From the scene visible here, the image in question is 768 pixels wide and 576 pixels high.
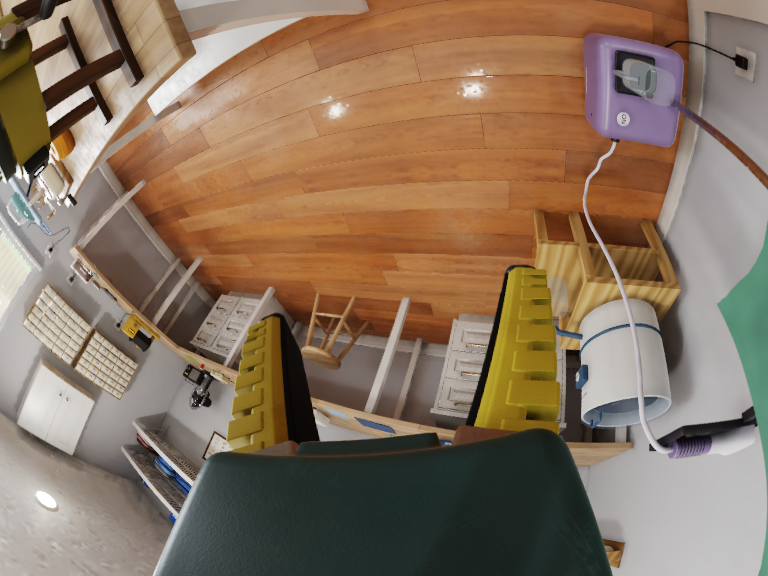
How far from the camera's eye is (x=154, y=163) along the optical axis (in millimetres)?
1507

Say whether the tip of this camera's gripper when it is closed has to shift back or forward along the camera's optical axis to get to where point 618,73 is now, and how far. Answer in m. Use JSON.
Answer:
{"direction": "forward", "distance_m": 0.262}

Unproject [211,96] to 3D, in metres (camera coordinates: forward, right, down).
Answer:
(1.040, -0.844, -0.937)

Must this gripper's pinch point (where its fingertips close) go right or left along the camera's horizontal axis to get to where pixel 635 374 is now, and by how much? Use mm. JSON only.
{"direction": "right", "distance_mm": 725}

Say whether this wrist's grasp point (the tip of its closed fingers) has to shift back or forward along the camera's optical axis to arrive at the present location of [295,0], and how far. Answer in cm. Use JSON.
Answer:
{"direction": "forward", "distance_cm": 24.2}

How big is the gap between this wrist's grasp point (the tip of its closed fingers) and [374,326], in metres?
2.15

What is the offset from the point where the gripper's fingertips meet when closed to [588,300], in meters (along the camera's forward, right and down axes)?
(0.701, 0.703, 0.030)

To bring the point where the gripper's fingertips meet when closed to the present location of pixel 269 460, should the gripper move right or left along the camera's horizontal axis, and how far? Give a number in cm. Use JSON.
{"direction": "left", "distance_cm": 2.9}

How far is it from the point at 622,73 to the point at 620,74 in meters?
0.07

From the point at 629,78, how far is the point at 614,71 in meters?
0.07

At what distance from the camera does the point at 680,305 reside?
68.8 centimetres

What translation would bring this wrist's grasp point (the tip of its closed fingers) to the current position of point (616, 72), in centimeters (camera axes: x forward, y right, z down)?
(27.0, 56.3, -54.0)

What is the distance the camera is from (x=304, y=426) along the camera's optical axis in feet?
0.27

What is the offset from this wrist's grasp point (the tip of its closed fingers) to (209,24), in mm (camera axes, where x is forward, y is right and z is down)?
(108, -262, -402)

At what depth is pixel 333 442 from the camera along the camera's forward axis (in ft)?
0.19

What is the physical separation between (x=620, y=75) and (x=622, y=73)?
0.227ft

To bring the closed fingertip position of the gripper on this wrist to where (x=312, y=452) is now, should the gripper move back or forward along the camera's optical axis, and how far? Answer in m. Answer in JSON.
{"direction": "back", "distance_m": 0.085}

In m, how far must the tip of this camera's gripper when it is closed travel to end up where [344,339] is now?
2.38

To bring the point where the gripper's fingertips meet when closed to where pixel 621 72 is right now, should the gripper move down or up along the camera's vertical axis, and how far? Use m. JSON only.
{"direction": "up", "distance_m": 0.561}

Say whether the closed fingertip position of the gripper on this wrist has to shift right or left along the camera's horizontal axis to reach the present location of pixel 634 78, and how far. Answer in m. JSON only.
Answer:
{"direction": "right", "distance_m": 0.570}
